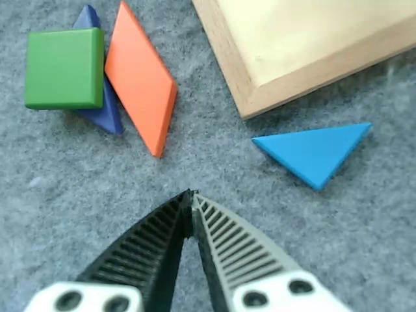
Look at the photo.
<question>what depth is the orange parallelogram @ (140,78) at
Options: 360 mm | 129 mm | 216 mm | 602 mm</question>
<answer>129 mm</answer>
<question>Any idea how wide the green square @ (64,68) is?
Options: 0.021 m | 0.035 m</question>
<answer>0.035 m</answer>
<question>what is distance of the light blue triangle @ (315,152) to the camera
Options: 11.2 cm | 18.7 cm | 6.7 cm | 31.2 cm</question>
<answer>11.2 cm</answer>
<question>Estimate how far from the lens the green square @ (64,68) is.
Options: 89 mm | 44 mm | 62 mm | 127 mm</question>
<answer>127 mm</answer>
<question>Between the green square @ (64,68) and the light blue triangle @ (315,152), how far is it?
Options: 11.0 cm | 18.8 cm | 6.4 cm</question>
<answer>11.0 cm</answer>
